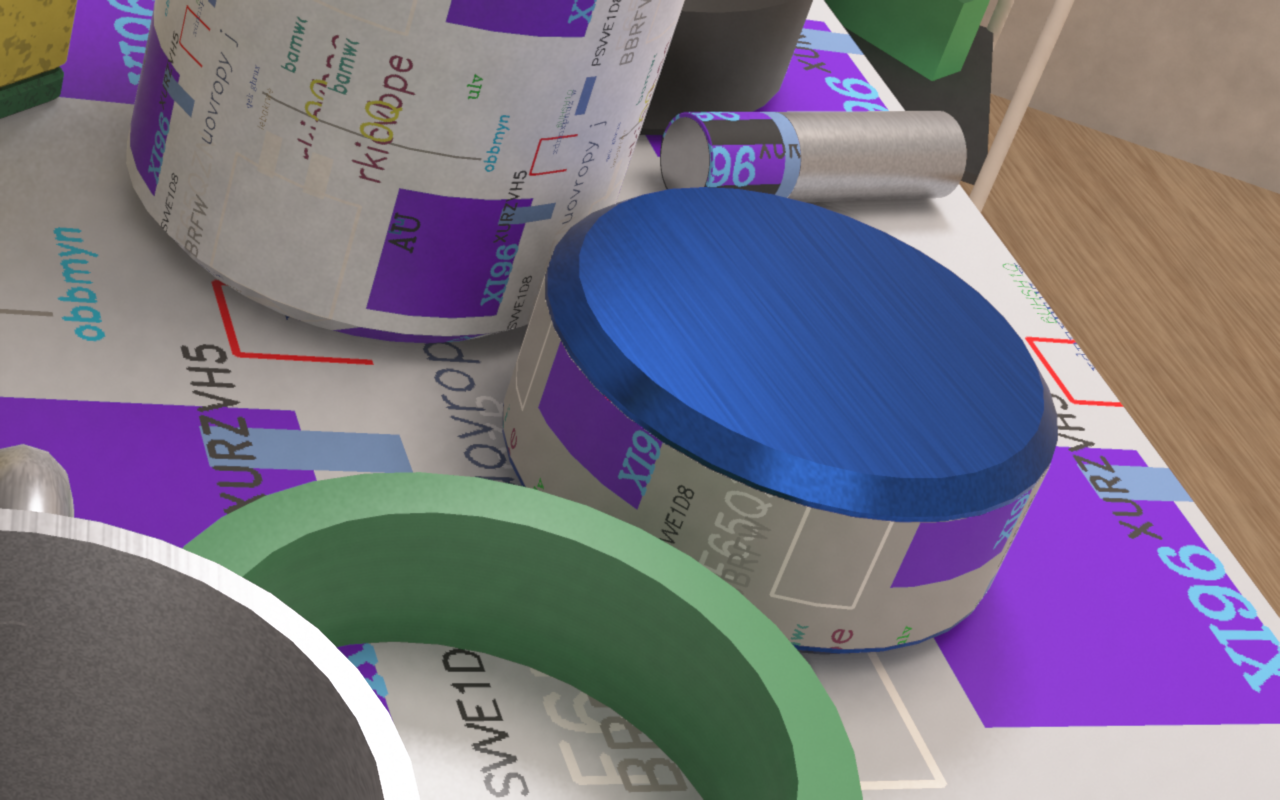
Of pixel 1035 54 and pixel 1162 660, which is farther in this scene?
pixel 1035 54

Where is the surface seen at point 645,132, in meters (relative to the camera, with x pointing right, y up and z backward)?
(0.001, 0.055, -0.475)

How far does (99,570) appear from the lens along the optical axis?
0.692ft

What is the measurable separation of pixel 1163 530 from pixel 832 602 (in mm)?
95

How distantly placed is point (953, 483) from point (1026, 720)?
4.3 centimetres

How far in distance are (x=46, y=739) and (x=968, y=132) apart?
5.232ft

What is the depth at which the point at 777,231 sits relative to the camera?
386mm

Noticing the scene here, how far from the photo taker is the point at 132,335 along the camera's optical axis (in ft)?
1.213

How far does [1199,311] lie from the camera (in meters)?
2.425

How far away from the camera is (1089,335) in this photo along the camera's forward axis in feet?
7.582

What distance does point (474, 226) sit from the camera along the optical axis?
1.224 ft

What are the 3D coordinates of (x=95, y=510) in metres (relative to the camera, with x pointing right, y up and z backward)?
(-0.078, -0.016, -0.333)

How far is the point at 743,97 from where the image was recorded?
0.484m

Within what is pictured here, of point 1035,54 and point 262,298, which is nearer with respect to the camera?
point 262,298

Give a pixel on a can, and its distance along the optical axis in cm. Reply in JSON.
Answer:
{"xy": [784, 409], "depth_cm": 34.3}

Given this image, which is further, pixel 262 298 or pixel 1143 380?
pixel 1143 380

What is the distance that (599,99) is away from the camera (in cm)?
37.1

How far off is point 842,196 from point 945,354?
0.350ft
